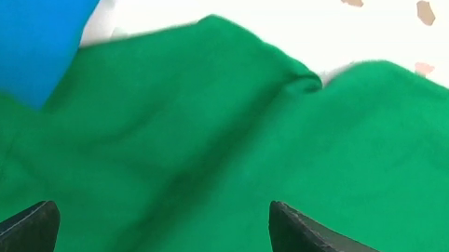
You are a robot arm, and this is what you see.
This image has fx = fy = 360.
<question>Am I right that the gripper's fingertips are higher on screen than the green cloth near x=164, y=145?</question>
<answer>no</answer>
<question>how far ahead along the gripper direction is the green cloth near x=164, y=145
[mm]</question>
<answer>62 millimeters</answer>
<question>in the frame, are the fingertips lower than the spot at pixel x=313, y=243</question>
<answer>no</answer>
